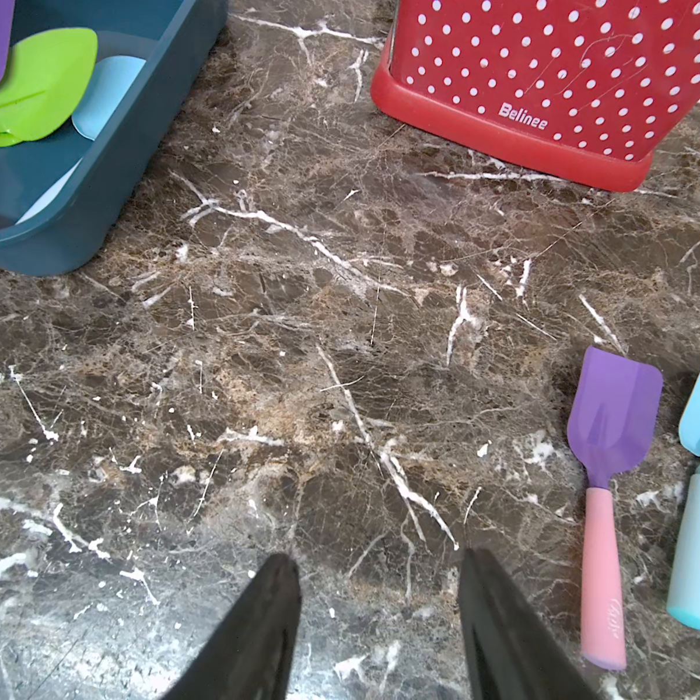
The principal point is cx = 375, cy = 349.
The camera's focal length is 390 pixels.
- Write the position of the purple shovel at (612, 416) relative to the camera as x, y, z, in millimeters, using the axes x right, y down, z forward.
= (182, 50, 305)
